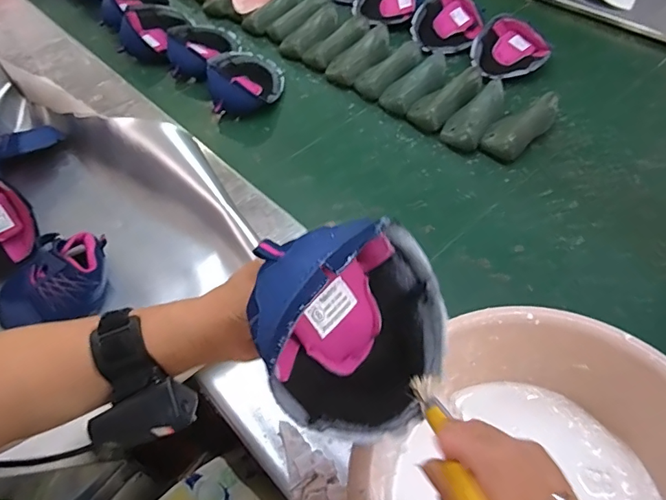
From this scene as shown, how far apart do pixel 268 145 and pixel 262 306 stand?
0.611m

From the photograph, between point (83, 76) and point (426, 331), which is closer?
point (426, 331)

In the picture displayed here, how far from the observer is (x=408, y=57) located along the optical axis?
90.9cm

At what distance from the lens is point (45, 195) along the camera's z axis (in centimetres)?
80.2

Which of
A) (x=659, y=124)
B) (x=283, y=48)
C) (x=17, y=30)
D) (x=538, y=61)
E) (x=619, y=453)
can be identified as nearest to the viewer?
(x=619, y=453)

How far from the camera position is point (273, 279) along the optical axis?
0.304 meters

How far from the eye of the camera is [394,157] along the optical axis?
2.664 ft

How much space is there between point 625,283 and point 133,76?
1038 millimetres

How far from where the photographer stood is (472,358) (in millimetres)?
480

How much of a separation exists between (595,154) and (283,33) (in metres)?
0.679

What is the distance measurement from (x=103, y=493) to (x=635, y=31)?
122.4 centimetres

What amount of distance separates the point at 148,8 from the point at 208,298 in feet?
3.206

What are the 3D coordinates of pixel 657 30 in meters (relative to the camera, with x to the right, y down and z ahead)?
(0.674, -0.455, 0.985)

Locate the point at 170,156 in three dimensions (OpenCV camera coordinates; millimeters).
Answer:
(-238, -137, 707)

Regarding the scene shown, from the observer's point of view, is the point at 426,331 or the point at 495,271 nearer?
the point at 426,331

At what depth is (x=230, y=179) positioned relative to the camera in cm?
77.0

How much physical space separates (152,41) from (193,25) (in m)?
0.102

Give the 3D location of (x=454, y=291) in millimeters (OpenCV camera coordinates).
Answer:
(162, 55, 638)

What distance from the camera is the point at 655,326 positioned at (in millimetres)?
593

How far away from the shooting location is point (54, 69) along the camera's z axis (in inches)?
40.93

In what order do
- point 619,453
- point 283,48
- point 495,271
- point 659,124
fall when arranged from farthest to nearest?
point 283,48
point 659,124
point 495,271
point 619,453

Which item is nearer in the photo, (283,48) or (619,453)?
(619,453)

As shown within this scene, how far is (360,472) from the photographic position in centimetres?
37.2
